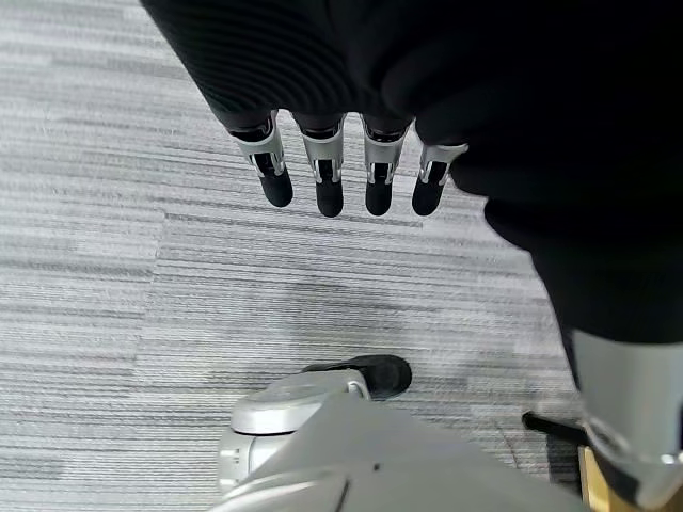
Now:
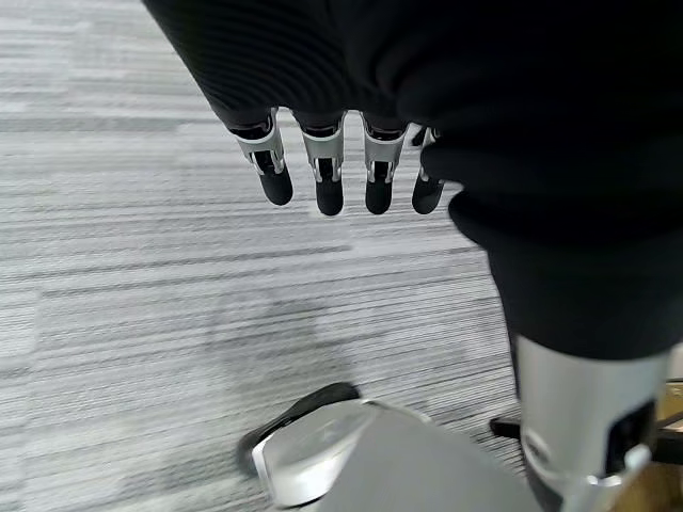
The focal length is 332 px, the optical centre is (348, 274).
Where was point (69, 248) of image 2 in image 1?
[192, 181]
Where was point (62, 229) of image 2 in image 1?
[188, 165]
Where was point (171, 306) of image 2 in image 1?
[263, 245]
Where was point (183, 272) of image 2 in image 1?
[276, 219]
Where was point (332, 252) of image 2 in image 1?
[403, 225]
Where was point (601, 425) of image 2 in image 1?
on the gripper
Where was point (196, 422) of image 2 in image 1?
[269, 343]
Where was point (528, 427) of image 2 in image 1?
on the gripper
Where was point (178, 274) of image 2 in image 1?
[272, 220]
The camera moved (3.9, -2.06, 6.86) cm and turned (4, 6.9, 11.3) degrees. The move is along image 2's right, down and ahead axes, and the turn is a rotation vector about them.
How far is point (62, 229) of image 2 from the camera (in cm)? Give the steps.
Same point in image 1: (188, 165)
Lens distortion: small
Corrected for the turn = (188, 165) rotated by (-4, -6.9, -11.3) degrees = (121, 222)
Shift in x = 121 - 62 = 59 px
Pixels from centre = 121 - 348 = -227 px
Depth = (focal length * move right - pixels from centre * move ahead) / shift = (332 * 3.9 - (-227) * 6.86) / 59 = (1294.8 - (-1557.22)) / 59 = 2852.02 / 59 = 48.3 cm
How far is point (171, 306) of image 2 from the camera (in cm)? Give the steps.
Same point in image 1: (263, 245)
Lens distortion: small
Corrected for the turn = (263, 245) rotated by (-4, -6.9, -11.3) degrees = (217, 289)
Shift in x = 217 - 171 = 46 px
Pixels from centre = 217 - 348 = -131 px
Depth = (focal length * move right - pixels from centre * move ahead) / shift = (332 * 3.9 - (-131) * 6.86) / 46 = (1294.8 - (-898.66)) / 46 = 2193.46 / 46 = 47.7 cm
